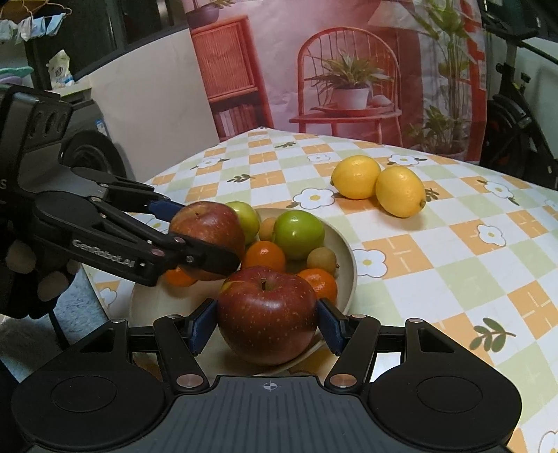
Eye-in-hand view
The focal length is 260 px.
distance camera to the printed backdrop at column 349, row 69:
769 millimetres
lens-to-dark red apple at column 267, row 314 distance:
117 millimetres
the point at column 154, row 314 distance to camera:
214 millimetres
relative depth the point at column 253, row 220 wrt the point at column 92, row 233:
147 millimetres
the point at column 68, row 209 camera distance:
115 millimetres
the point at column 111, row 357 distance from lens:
60 millimetres
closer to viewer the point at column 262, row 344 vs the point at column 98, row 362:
The point at column 98, row 362
